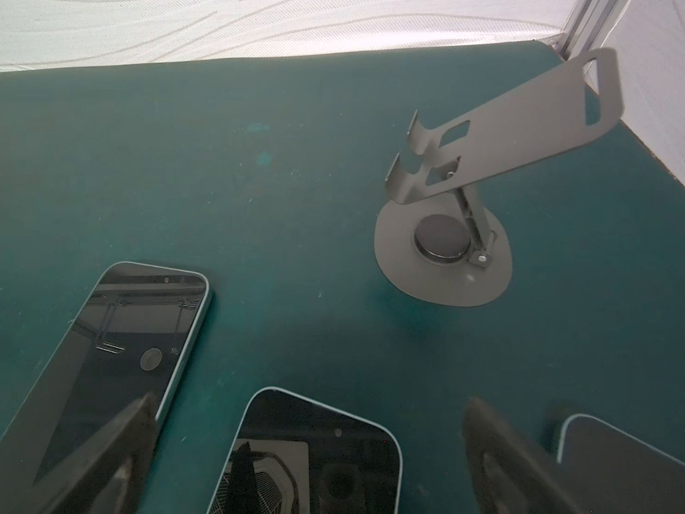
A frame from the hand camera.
Q1. gap between jaw tips and the pale-edged phone at [310, 465], in cm?
A1. 6.1 centimetres

